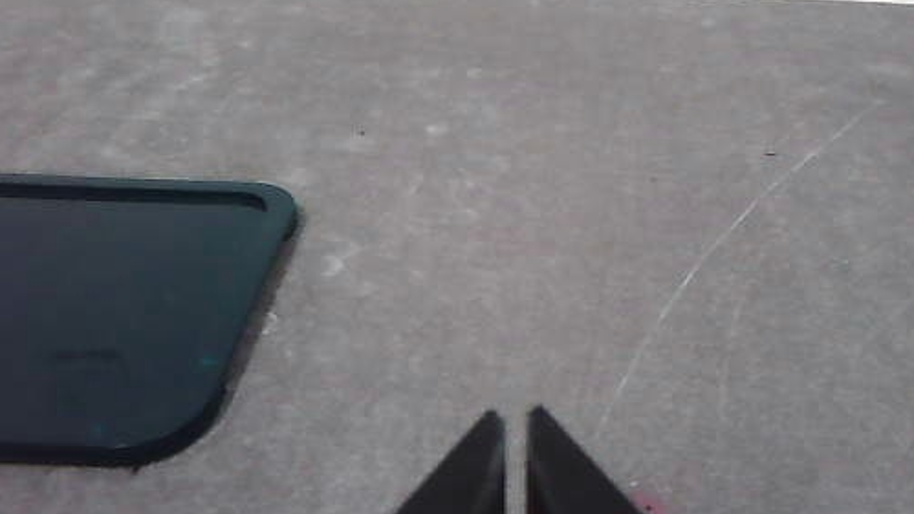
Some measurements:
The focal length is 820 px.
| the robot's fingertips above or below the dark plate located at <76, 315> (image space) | Below. |
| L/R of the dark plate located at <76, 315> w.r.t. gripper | Left. |
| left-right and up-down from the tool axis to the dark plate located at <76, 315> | 0.164 metres left, then 0.068 metres down. |
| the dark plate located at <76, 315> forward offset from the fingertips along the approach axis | 0.177 metres. |
